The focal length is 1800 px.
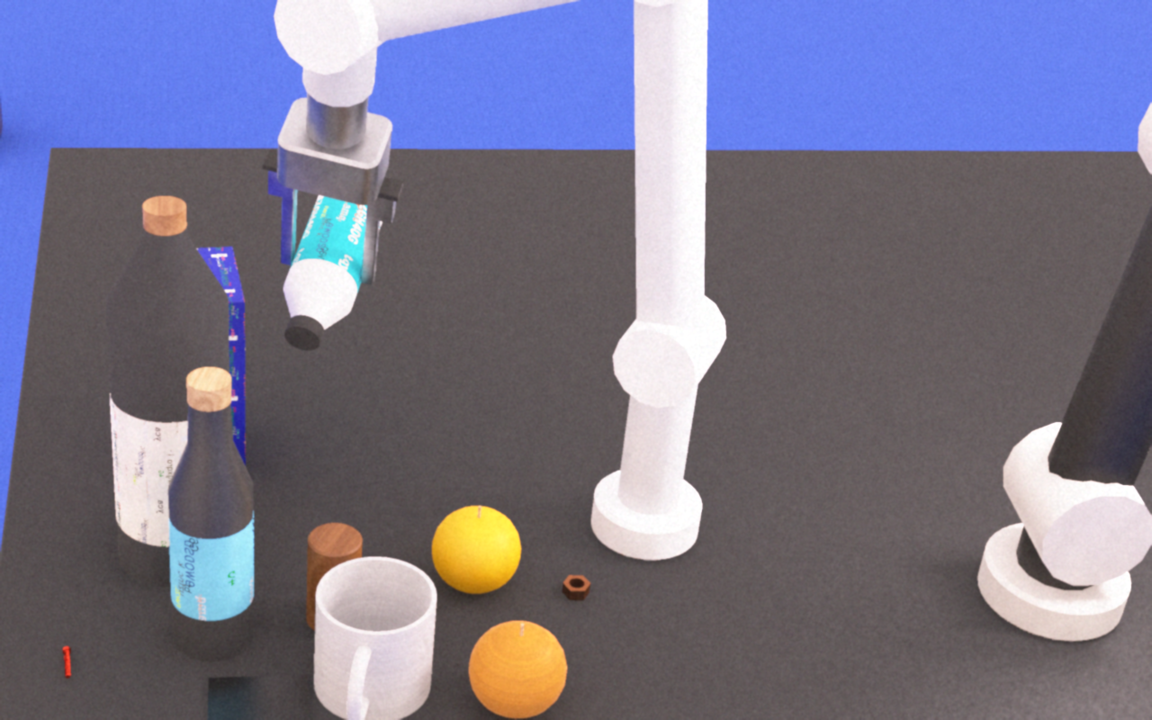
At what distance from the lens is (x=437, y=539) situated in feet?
4.618

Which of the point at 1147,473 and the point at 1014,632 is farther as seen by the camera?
the point at 1147,473

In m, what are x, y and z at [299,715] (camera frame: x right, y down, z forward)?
(-0.198, 0.255, 1.291)

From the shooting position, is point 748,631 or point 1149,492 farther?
point 1149,492

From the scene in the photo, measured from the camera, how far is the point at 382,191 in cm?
141.8

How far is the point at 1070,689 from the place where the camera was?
1.399m

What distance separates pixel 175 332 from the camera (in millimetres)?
1280

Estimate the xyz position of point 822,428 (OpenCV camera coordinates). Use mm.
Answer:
(229, 64, 1676)

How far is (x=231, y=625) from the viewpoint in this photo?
132.3 cm

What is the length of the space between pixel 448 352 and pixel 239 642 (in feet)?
1.522

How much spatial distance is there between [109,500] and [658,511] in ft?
1.485

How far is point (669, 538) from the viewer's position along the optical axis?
1473 mm

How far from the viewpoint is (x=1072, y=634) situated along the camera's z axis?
144.0 centimetres

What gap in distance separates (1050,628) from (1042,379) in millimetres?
410

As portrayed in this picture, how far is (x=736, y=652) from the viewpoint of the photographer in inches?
55.05

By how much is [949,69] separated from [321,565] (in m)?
3.799

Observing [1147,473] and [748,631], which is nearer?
[748,631]

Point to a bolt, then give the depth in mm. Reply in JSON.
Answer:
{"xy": [67, 656], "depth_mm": 1318}
